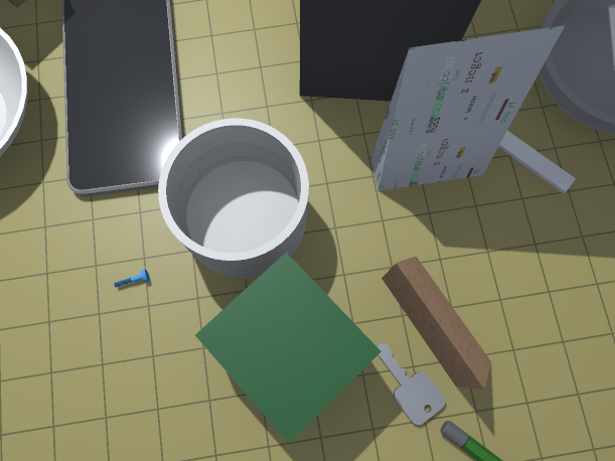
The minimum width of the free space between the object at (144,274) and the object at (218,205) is 2.8 centimeters.
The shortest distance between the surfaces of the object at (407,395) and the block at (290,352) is 0.5 centimeters.
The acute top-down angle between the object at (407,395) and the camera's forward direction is 40 deg.
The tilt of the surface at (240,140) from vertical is 1 deg.
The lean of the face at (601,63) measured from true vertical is 90 deg.
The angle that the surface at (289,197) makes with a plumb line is 89 deg.
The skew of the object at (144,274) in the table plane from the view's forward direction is 68 deg.
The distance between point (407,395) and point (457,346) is 4.7 centimeters.
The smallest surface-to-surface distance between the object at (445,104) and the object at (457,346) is 4.3 centimeters.
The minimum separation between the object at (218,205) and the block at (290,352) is 0.5 centimeters.
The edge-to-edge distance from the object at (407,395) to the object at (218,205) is 7.0 centimeters.
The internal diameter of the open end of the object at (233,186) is 6.7 centimeters.
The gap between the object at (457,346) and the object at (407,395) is 0.9 centimeters.
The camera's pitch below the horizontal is 75 deg.
